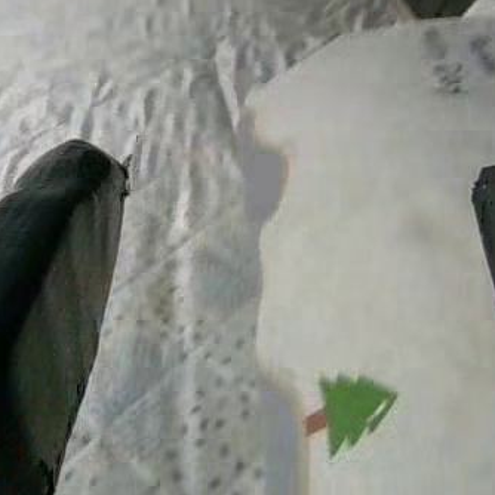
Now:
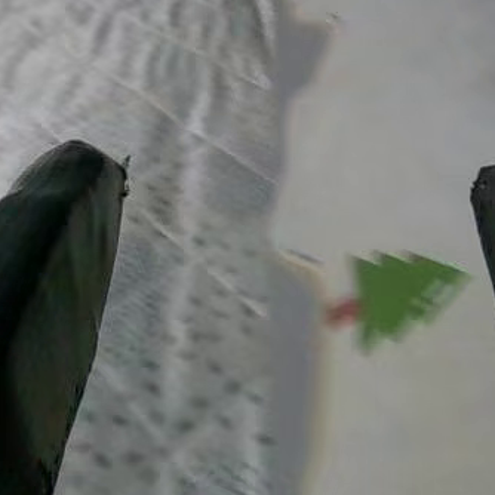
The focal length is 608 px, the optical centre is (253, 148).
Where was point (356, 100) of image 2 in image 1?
[313, 235]
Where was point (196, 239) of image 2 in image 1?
[193, 333]
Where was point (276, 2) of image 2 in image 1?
[237, 87]
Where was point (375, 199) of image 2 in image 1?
[333, 328]
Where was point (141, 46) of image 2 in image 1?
[122, 143]
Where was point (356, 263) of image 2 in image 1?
[323, 382]
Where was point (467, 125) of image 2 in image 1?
[395, 266]
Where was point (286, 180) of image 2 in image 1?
[265, 297]
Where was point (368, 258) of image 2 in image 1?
[332, 379]
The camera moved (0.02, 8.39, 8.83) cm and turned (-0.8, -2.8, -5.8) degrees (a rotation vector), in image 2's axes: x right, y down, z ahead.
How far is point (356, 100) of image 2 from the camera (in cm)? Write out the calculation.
Match in image 1: (313, 235)
Lens distortion: small
With the camera's turn undone = (313, 235) rotated by (0.8, 2.8, 5.8) degrees = (334, 234)
Disparity in y = 234 − 100 = 134 px
Pixels from centre = 234 − 148 = 86 px
Depth = (focal length × move down − pixels from centre × move ahead) ÷ disparity = (608 × 8.39 − 86 × 8.83) ÷ 134 = (5101.12 − 759.38) ÷ 134 = 4341.74 ÷ 134 = 32.4 cm
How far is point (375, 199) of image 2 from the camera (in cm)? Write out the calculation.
Match in image 1: (333, 328)
Lens distortion: small
With the camera's turn undone = (333, 328) rotated by (0.8, 2.8, 5.8) degrees = (345, 329)
Disparity in y = 329 − 199 = 130 px
Pixels from centre = 329 − 148 = 181 px
Depth = (focal length × move down − pixels from centre × move ahead) ÷ disparity = (608 × 8.39 − 181 × 8.83) ÷ 130 = (5101.12 − 1598.23) ÷ 130 = 3502.89 ÷ 130 = 26.9 cm
